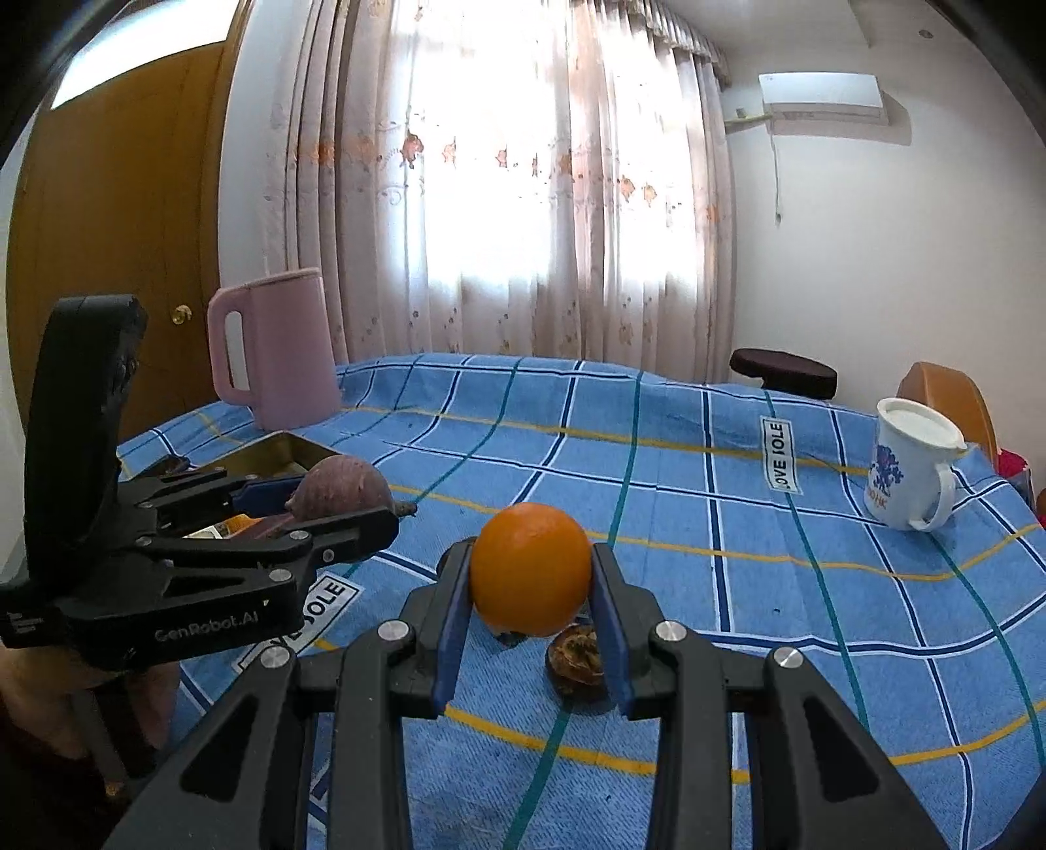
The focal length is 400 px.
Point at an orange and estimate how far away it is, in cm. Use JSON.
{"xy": [531, 556], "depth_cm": 10.2}
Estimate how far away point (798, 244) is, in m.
1.739
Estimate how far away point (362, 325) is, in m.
1.076
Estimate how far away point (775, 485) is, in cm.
32.4
